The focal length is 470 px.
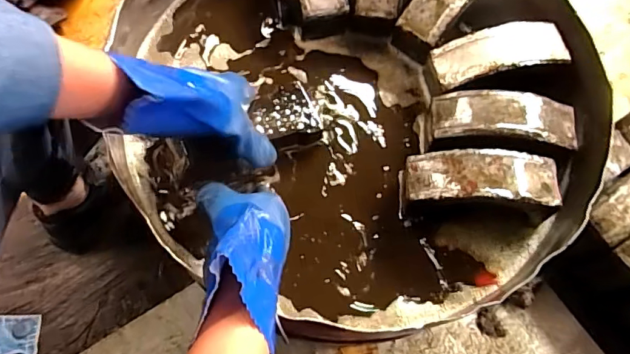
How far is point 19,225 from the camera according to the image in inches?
34.12

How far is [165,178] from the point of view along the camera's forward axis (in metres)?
0.575

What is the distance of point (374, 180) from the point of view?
591 millimetres

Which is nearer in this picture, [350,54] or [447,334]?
[350,54]

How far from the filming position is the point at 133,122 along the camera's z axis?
0.409 meters

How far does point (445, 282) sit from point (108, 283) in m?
0.607

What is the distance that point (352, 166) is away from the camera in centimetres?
59.4

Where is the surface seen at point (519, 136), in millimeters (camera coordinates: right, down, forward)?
(228, -45, 533)

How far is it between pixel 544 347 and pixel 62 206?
0.857 m

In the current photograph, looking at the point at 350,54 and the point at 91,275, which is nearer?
the point at 350,54

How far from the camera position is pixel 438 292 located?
544 millimetres

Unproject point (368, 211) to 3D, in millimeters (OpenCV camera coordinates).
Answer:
(65, 42, 576)

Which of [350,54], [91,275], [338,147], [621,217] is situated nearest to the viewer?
[338,147]

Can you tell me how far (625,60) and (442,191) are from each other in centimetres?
89.1

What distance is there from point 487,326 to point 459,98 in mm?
454

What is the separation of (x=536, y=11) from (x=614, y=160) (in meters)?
0.327

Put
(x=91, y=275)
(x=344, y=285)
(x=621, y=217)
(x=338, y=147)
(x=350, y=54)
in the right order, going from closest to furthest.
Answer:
(x=344, y=285), (x=338, y=147), (x=350, y=54), (x=621, y=217), (x=91, y=275)

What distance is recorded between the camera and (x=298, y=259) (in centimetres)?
54.6

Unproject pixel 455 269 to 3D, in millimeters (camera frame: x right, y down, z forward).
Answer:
(165, 109, 557)

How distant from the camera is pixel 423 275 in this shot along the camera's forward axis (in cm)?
55.2

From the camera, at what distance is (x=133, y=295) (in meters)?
0.830

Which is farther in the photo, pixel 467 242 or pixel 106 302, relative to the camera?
pixel 106 302

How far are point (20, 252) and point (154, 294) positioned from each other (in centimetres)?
27.6
